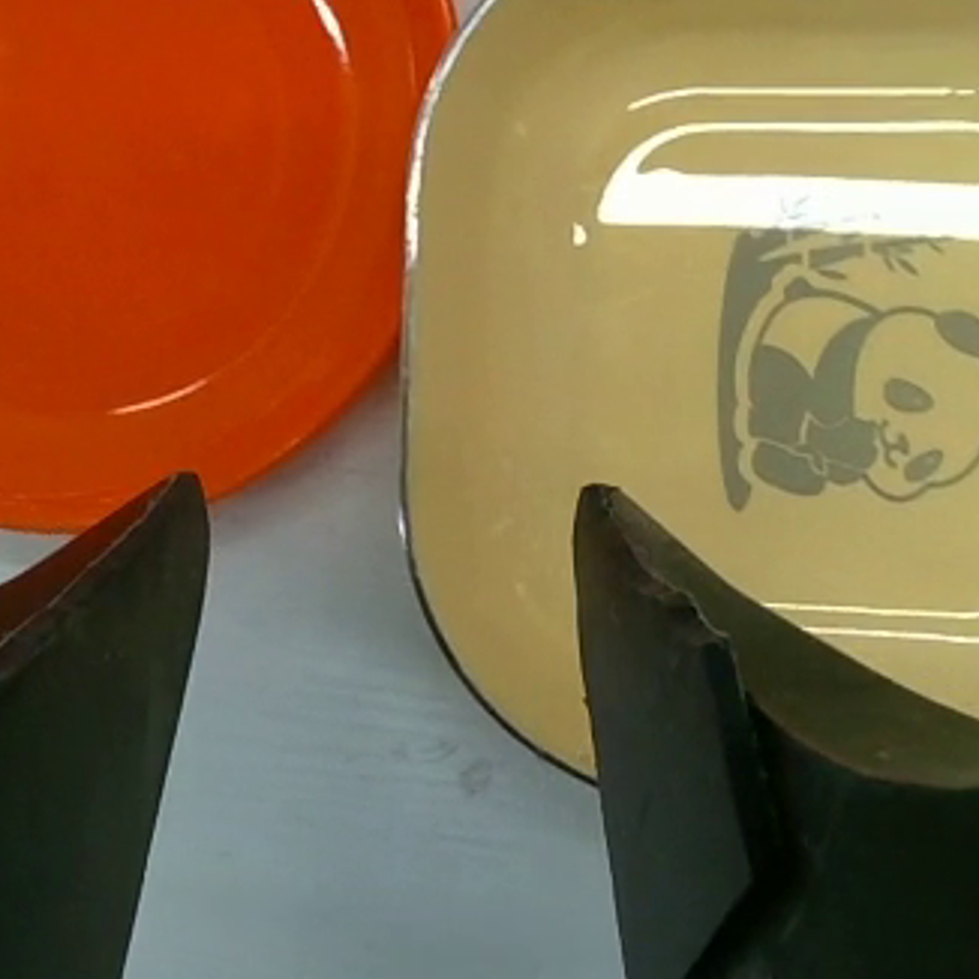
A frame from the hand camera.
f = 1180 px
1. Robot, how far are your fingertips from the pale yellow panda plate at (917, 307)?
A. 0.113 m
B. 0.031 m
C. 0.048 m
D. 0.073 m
A. 0.113 m
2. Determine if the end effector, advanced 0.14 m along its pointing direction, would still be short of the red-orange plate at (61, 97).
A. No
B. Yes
A. No
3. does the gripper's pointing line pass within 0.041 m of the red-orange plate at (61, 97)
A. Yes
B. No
B. No
